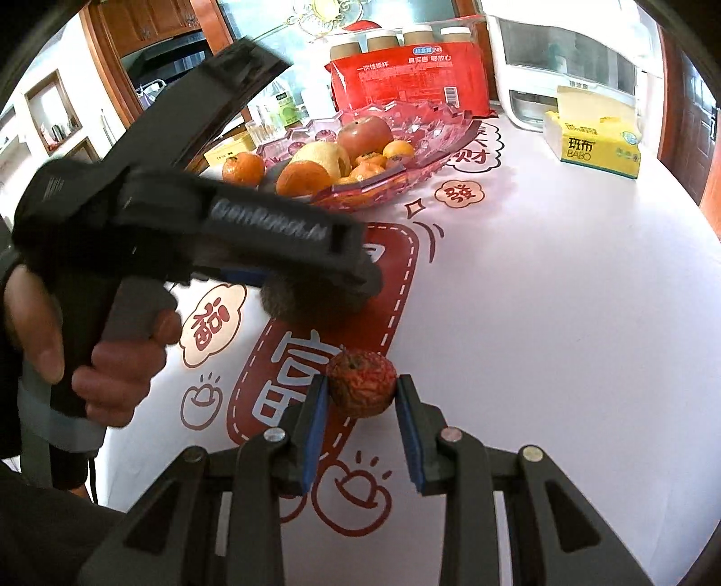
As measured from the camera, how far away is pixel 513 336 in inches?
5.73

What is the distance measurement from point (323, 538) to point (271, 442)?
0.084 meters

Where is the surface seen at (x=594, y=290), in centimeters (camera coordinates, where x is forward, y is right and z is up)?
(14.4, 16.6, 1.4)

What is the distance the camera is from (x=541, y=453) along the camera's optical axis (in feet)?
0.203

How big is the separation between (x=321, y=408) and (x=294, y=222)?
0.067 m

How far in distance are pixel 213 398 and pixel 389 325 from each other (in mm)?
137

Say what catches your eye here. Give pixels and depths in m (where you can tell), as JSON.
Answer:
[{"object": "avocado", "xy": [293, 307], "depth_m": 0.158}, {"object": "white appliance", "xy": [563, 63]}, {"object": "yellow tissue box", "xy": [590, 140]}, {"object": "tray", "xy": [406, 135], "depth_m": 0.294}, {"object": "small wrinkled red fruit", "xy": [361, 383], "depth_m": 0.110}]

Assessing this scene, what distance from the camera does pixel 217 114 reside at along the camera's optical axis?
0.231ft

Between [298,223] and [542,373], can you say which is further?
[542,373]

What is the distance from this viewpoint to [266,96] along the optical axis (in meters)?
0.510

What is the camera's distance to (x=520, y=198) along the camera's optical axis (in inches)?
8.57

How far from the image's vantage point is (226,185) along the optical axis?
0.063 metres

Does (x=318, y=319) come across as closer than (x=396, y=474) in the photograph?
No

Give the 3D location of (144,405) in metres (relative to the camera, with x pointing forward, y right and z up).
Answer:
(0.185, -0.200, -0.088)

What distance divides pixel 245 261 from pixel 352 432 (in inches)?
4.10

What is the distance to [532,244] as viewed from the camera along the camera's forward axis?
182 millimetres

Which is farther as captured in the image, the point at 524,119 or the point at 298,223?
the point at 524,119

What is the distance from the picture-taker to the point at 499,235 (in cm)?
19.6
